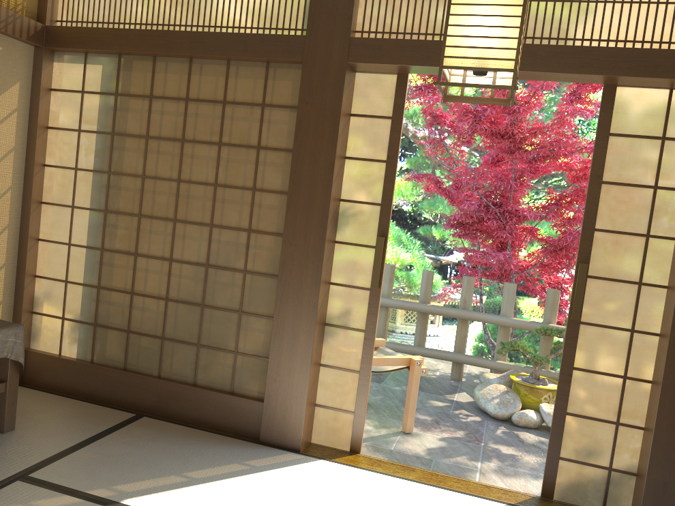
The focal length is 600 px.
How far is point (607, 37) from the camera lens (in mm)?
3050

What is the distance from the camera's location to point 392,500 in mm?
3033

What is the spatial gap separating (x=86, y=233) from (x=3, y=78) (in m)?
1.06

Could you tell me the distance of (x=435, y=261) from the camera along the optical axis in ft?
31.1

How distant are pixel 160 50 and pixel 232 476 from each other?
2.50 metres

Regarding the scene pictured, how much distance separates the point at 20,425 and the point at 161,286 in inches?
43.4

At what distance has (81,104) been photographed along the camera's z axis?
3.93 meters

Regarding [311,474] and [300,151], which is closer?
[311,474]

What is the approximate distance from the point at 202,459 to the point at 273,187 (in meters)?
1.57

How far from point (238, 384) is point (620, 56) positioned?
9.03 ft

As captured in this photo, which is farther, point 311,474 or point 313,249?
point 313,249

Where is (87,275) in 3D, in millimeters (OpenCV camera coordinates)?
(-1645, 146, 3967)

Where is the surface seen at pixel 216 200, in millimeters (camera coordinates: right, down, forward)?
(-739, -323, 3688)

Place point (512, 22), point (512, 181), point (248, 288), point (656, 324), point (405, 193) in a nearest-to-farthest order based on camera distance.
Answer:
point (512, 22) < point (656, 324) < point (248, 288) < point (512, 181) < point (405, 193)

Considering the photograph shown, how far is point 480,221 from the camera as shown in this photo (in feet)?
20.7

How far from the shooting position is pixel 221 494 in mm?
2874

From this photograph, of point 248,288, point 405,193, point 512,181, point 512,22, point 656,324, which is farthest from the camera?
point 405,193

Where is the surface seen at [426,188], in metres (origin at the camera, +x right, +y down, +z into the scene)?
(1.05, -0.76, 7.15)

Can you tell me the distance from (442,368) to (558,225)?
202 centimetres

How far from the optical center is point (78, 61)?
3929 mm

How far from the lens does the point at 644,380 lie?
10.3 ft

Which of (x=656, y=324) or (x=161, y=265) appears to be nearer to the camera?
(x=656, y=324)

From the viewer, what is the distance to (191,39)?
360 cm
